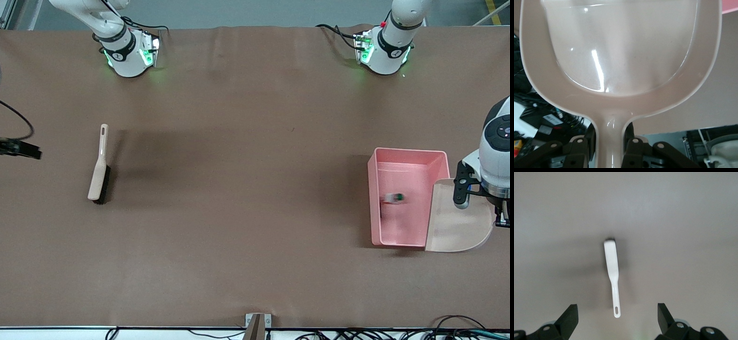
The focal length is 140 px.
Operator: Along the direction of approach, how far does the bin at (x=730, y=0) lie ahead of the tips?
Robot: 86mm
Operator: wrist camera: gripper needs up or down to point at the bin at (x=730, y=0)?
Robot: Up
